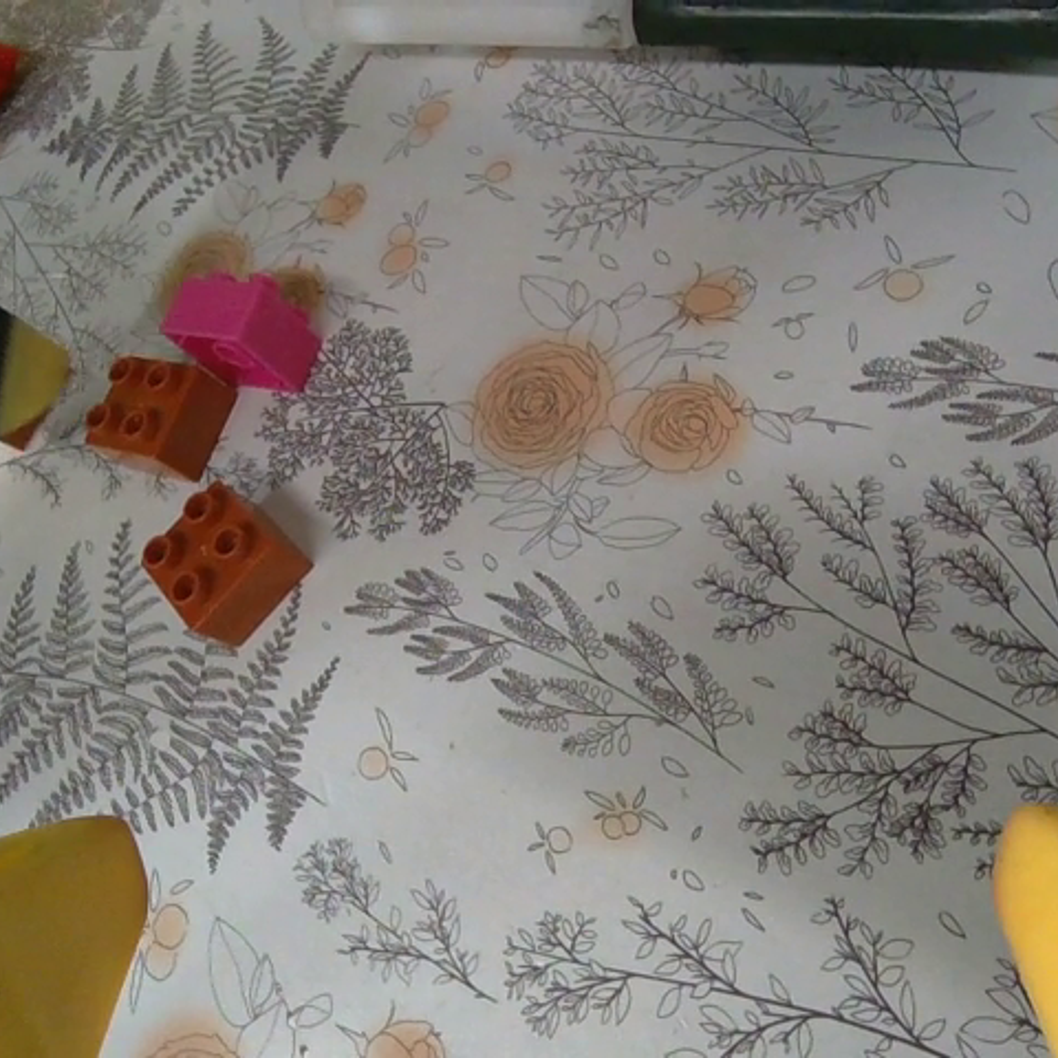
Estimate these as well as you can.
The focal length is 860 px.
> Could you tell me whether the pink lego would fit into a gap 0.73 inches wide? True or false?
false
